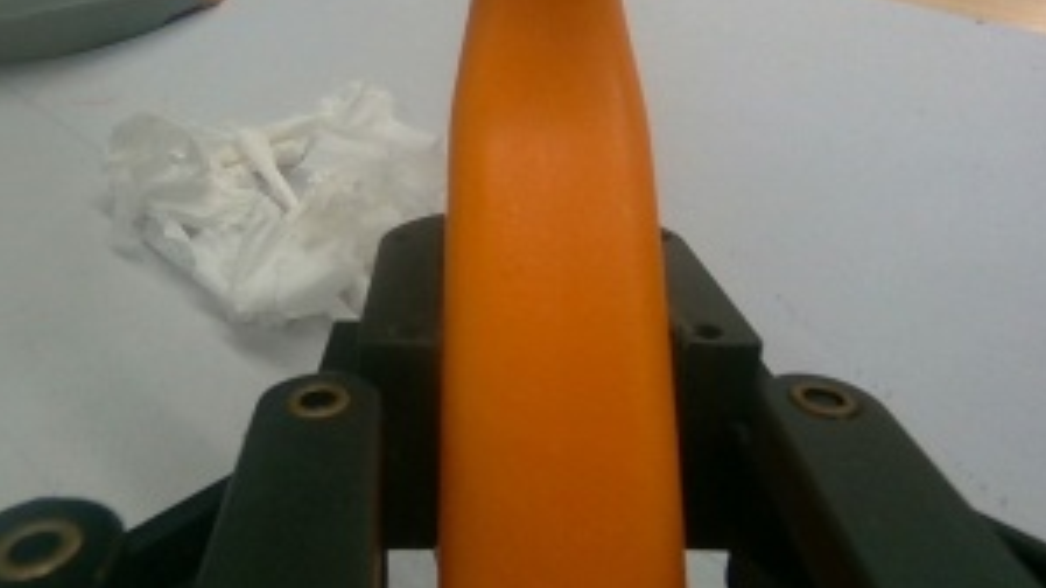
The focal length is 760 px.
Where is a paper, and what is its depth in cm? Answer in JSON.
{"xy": [264, 204], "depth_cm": 26.2}
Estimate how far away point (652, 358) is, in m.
0.07
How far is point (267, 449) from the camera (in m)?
0.07
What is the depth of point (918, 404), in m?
0.21
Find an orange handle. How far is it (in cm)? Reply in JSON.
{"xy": [557, 530], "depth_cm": 6.6}
